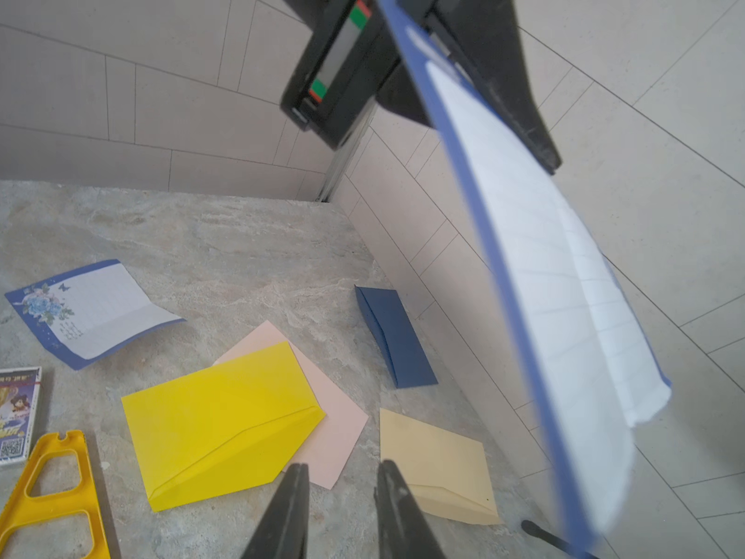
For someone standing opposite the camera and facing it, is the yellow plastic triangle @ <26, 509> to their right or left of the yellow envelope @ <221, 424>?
right
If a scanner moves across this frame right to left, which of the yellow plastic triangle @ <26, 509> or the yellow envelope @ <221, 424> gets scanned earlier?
the yellow envelope
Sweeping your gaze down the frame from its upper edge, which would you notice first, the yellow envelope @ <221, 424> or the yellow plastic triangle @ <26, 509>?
the yellow envelope
